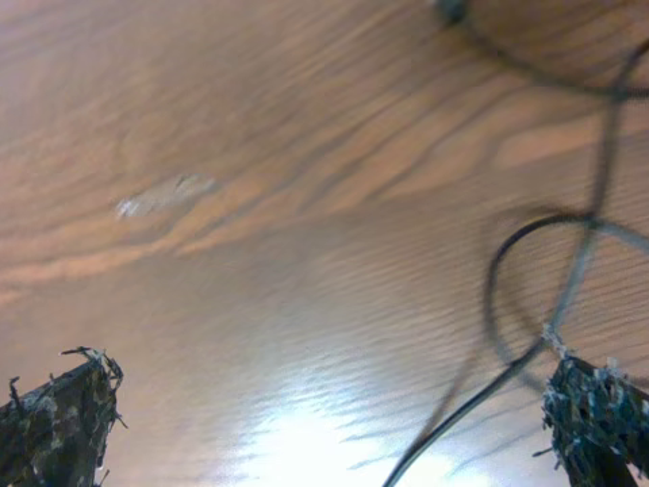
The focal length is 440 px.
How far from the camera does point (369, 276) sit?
0.282 metres

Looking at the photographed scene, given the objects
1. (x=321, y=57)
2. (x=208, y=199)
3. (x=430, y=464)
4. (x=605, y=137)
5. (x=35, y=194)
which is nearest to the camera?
(x=605, y=137)

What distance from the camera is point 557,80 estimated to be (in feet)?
0.833

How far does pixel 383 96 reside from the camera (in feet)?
0.921

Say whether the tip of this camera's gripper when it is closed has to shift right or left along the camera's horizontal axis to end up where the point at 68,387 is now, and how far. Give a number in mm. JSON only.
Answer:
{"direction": "left", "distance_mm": 46}

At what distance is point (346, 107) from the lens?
287mm

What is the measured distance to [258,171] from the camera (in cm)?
30.3

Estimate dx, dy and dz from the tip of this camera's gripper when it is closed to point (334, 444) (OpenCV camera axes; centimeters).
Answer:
(0.8, 9.7, 19.1)

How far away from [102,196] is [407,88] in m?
0.241

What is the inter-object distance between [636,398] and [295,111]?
26.2cm

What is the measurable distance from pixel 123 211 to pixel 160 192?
0.035 meters

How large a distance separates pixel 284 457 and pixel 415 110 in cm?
24.4

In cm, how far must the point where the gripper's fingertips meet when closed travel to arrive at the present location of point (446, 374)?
19.5

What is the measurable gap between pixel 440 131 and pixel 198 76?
178 mm

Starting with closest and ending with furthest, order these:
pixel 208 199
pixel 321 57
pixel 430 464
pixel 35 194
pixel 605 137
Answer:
pixel 605 137 < pixel 430 464 < pixel 321 57 < pixel 208 199 < pixel 35 194

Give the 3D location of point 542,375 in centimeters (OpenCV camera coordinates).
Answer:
(12.7, 7.7, 25.4)

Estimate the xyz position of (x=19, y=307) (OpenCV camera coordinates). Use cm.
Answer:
(-25.2, 5.3, 35.8)

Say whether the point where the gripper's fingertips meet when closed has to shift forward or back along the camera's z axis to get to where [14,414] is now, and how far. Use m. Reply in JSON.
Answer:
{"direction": "back", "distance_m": 0.026}

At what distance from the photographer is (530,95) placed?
0.846 ft

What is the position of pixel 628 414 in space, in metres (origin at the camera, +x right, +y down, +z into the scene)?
(0.050, 0.028, 0.072)

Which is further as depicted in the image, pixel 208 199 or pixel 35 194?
pixel 35 194

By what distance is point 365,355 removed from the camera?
0.282 m

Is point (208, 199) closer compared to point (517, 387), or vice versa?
point (517, 387)

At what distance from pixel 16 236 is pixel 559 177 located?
407 mm

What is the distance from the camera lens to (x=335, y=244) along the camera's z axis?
0.288 metres

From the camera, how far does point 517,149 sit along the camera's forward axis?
0.260 meters

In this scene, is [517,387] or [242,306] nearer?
[517,387]
